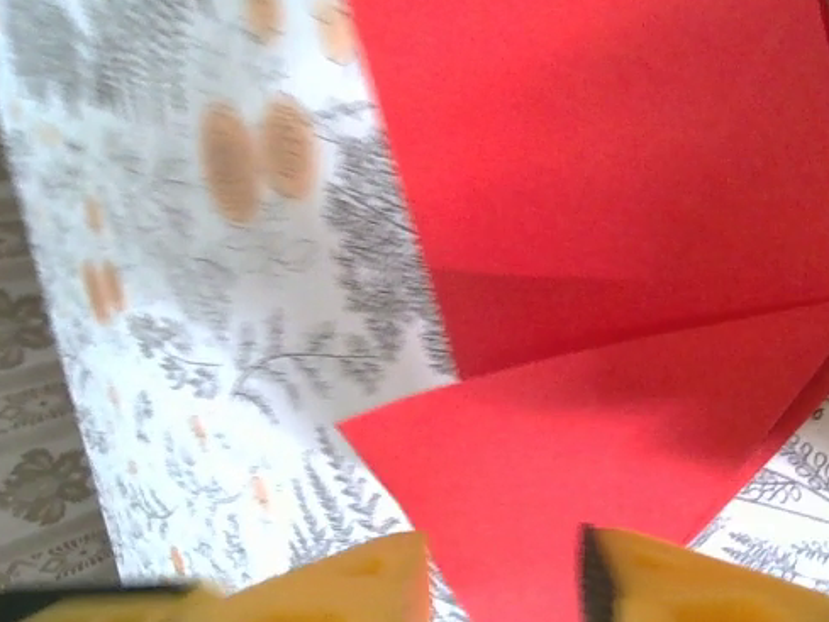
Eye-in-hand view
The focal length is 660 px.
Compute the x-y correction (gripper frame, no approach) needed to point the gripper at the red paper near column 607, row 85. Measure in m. 0.017 m right / 0.058 m up
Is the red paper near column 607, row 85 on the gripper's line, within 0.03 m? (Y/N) N
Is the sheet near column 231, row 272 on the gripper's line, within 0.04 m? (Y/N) N
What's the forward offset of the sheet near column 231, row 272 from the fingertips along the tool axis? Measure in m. 0.152 m
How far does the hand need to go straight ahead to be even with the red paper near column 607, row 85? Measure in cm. 4.6 cm
